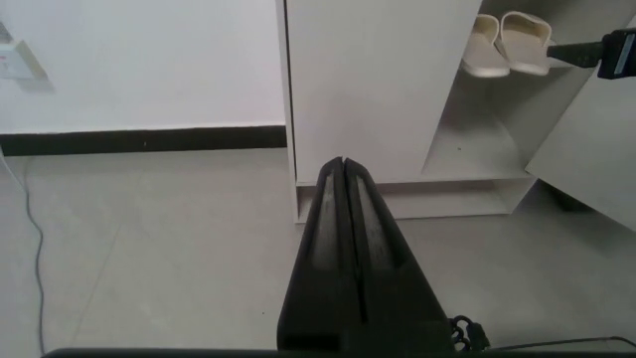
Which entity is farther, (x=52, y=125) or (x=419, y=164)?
(x=52, y=125)

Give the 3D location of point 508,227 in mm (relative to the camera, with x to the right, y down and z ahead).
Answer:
(495, 112, 811)

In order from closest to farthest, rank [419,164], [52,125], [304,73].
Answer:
[304,73] → [419,164] → [52,125]

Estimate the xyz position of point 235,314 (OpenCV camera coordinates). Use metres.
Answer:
(-0.163, 0.271, 0.664)

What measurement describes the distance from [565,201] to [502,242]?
24.8 centimetres

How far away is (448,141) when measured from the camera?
0.775m

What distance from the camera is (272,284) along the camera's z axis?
0.704m

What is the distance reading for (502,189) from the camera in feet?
2.681

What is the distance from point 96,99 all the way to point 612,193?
3.848 feet

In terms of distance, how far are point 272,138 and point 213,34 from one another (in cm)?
31.2

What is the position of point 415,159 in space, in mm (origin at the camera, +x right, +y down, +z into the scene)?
(206, -48, 652)

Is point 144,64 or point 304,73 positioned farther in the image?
point 144,64

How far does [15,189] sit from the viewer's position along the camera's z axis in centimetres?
84.7

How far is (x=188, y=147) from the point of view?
0.928 m

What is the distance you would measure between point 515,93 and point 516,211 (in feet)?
0.993

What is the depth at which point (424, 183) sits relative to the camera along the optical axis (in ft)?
2.782

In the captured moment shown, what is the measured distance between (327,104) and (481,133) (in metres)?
0.466

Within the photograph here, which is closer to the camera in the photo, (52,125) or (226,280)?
(226,280)

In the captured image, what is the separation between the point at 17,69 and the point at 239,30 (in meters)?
0.509

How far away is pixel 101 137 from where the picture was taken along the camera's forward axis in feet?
2.901

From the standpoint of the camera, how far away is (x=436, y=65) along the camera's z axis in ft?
1.632

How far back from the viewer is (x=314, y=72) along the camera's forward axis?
0.492 m

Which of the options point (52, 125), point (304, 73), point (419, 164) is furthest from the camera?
point (52, 125)
